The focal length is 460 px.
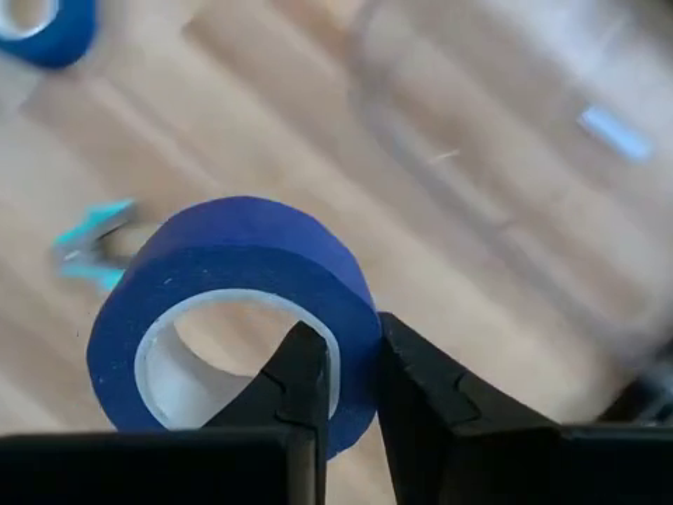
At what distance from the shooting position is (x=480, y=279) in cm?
27.7

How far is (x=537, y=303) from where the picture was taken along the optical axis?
27.9 cm

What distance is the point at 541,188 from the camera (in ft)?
0.875

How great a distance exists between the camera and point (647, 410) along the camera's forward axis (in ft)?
0.940

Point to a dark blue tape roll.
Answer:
(234, 300)

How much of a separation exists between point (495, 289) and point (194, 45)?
0.224m

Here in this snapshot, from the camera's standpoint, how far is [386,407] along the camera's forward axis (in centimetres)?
8.8

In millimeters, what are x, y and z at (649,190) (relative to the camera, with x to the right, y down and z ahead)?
(181, -36, 271)

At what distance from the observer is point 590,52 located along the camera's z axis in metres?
0.259

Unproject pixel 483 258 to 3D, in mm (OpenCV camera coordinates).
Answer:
(86, 4, 273)

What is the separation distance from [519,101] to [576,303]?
12.3 centimetres

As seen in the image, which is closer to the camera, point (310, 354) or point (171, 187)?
point (310, 354)

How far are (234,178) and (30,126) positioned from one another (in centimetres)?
12.0

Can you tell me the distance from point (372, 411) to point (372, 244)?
0.176 m

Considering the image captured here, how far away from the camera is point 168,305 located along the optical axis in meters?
0.088

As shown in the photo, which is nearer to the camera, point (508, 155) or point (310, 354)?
point (310, 354)

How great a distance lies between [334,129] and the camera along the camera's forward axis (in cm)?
25.6
